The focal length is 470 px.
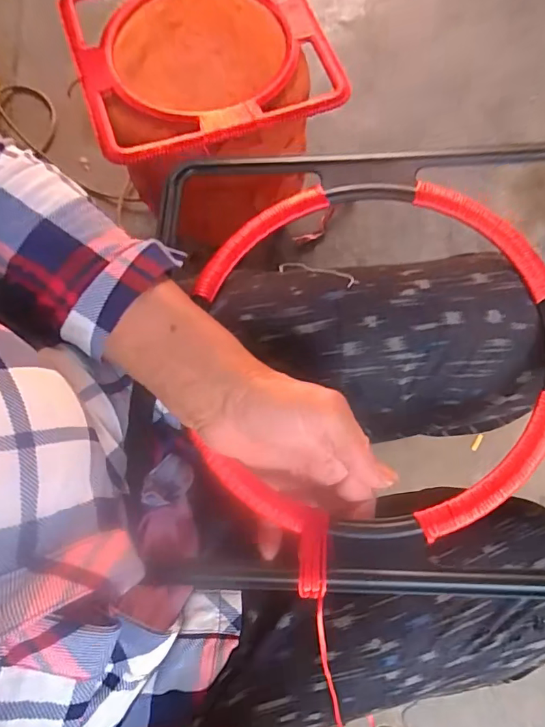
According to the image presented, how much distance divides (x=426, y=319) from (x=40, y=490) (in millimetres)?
253

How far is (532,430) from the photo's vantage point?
0.935ft

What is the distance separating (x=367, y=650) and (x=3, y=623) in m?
0.213

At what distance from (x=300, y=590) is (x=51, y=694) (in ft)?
0.447

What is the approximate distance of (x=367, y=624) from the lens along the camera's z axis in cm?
29.0

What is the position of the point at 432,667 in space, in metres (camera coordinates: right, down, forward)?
(0.109, 0.208, 0.281)

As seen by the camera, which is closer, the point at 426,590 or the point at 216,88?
the point at 426,590

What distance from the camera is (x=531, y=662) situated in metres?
0.304

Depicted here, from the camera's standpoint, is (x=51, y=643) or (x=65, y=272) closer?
(x=51, y=643)

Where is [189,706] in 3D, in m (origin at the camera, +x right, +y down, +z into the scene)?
(-0.052, 0.219, 0.275)

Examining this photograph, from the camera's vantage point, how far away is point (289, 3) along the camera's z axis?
0.738 meters

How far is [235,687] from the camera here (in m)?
0.279

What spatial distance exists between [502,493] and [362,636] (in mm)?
134

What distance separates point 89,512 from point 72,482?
1.9cm

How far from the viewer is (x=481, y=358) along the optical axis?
0.318m

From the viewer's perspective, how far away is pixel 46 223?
302 millimetres

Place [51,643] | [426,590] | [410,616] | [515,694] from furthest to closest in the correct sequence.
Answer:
[515,694] > [410,616] > [426,590] > [51,643]

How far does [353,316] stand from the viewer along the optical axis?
328 mm

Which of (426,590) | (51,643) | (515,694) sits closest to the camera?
(51,643)

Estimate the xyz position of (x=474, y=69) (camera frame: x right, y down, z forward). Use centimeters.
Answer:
(45.3, -63.6, 108.3)

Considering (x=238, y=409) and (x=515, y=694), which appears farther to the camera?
(x=515, y=694)

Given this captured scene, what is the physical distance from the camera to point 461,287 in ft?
1.067

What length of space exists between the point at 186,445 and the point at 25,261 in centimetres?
15.5
